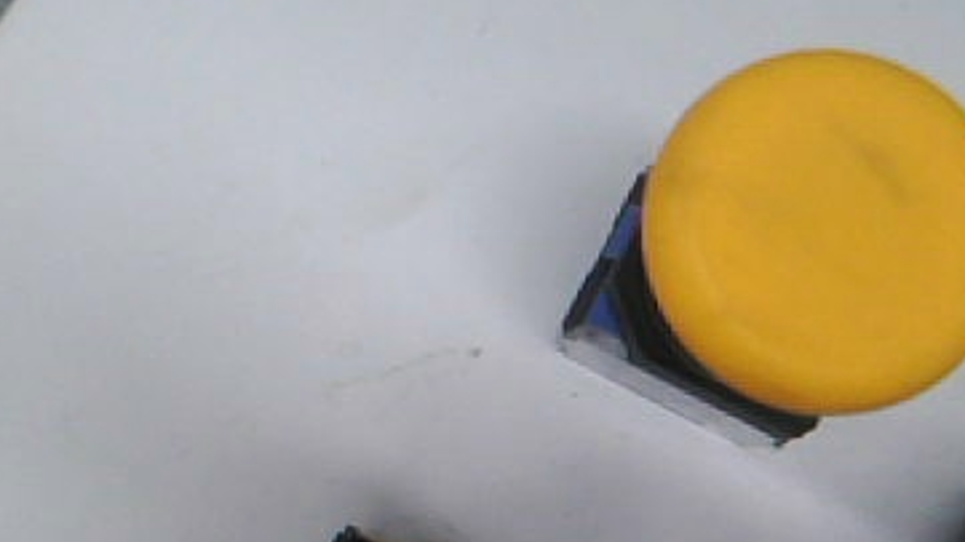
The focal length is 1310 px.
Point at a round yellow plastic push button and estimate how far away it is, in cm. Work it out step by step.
Position in the image: (824, 201)
Edges: (827, 52), (827, 412)
Span in the image = 412 − 52 = 360 px
Physical span ≈ 3.8 cm
Distance from the camera = focal length × physical span ÷ span in the image = 1310 × 3.8 ÷ 360 = 13.8 cm
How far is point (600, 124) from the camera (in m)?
0.211
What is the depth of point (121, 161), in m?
0.204
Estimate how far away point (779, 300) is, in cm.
13.3
